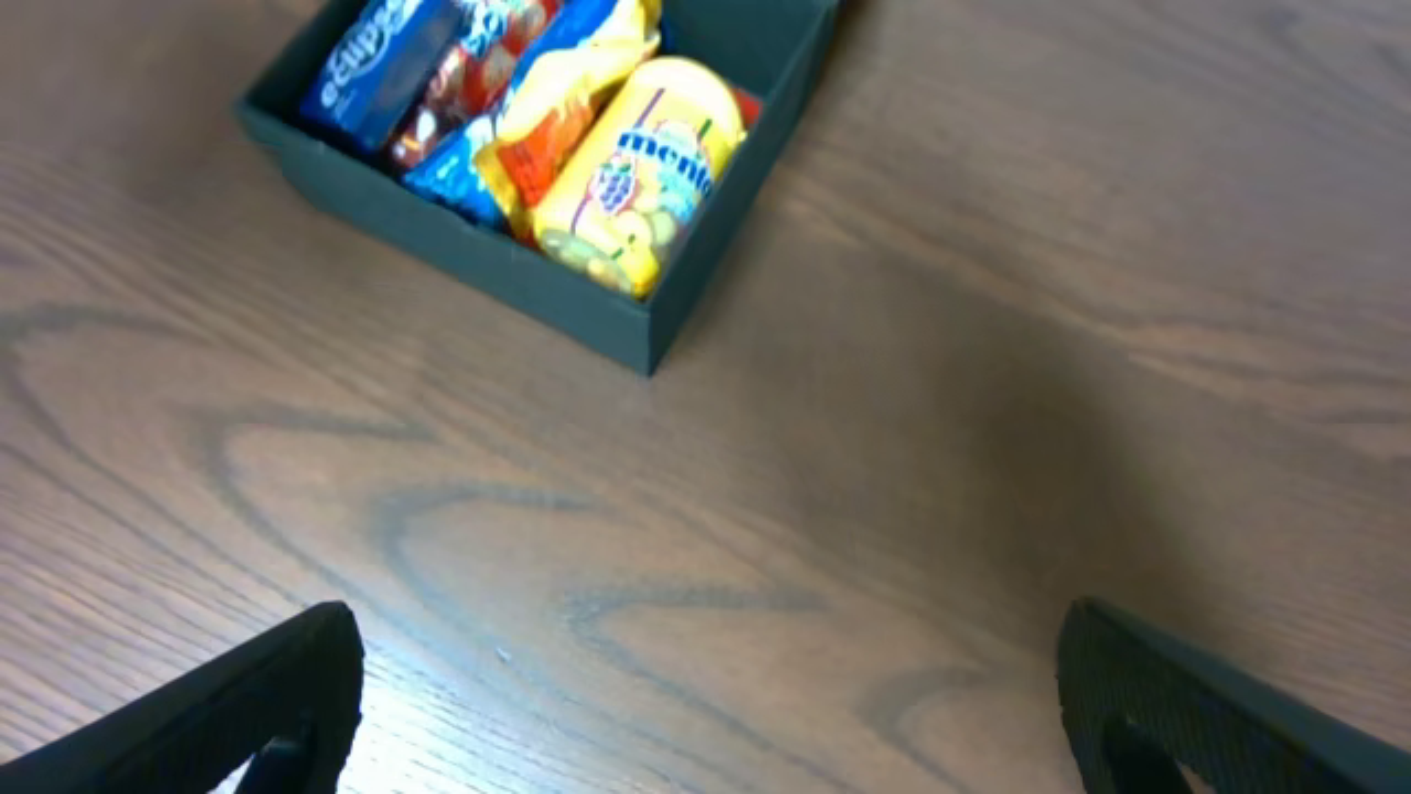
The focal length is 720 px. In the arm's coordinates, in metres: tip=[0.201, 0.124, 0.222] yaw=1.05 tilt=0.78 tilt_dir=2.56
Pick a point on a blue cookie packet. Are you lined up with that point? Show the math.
Blue cookie packet: at (384, 58)
Spot straight below the gripper: (666, 653)
Gap right in the image ≈ -0.128 m
Gap up in the image ≈ 0.238 m
Image right, in the arm's axes = (cos(yaw), sin(yaw)) = (cos(1.05), sin(1.05)) = (0.498, 0.867)
Image up, in the arm's axes = (-sin(yaw), cos(yaw)) = (-0.867, 0.498)
Move = gap right · image right + gap up · image up = -0.128 · (0.498, 0.867) + 0.238 · (-0.867, 0.498) = (-0.270, 0.008) m
Target = tip + move = (0.201, 0.124) + (-0.270, 0.008) = (-0.069, 0.132) m
Length of the move = √((-0.270)² + 0.008²) = 0.270 m
Lined up (within 0.02 m)? 0.270 ≥ 0.02, so no
